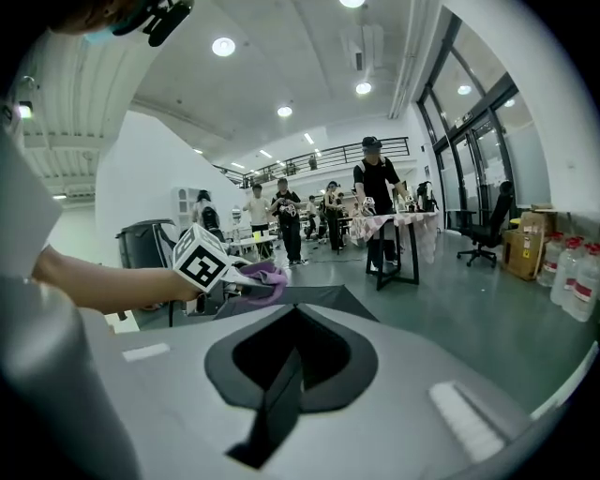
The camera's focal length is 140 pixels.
Query: Kindly provide the distance between pixel (187, 269) and the cloth at (258, 277).
Result: 0.4 feet
Query: How far into the scene is the cloth at (258, 277), counting from the camera?
Result: 0.9 feet
Query: What is the distance between the camera and pixel (229, 219)?
Result: 13.3 feet
Query: Depth to pixel (187, 269), please.
Result: 0.6 feet
